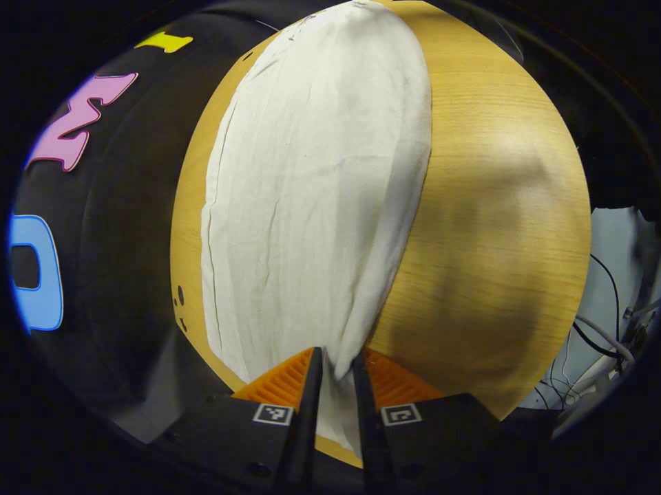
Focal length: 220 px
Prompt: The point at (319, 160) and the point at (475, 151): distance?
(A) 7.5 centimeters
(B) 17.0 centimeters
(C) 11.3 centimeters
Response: C

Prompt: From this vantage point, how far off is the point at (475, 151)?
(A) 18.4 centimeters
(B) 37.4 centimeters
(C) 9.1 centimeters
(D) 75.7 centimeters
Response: C

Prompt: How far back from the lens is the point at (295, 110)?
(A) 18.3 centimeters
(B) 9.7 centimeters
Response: A

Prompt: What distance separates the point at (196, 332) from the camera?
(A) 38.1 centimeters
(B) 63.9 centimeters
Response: A

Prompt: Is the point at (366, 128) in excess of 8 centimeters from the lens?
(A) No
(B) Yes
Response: B

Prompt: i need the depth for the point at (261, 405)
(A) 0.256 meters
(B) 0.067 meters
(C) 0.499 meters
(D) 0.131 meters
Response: B

